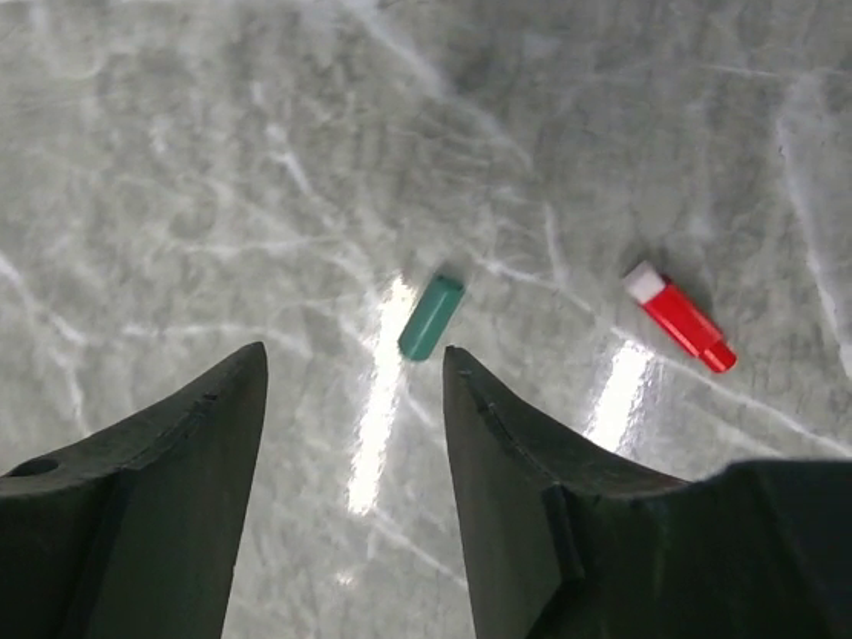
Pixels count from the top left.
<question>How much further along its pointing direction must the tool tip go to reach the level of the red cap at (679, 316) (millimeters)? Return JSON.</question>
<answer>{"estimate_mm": 29}</answer>
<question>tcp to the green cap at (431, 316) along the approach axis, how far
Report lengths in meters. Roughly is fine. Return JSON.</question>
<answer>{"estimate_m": 0.05}</answer>
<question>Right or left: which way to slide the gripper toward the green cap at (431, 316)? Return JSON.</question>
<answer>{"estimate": "right"}</answer>
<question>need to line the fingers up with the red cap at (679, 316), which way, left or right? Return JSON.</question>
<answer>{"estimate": "right"}</answer>
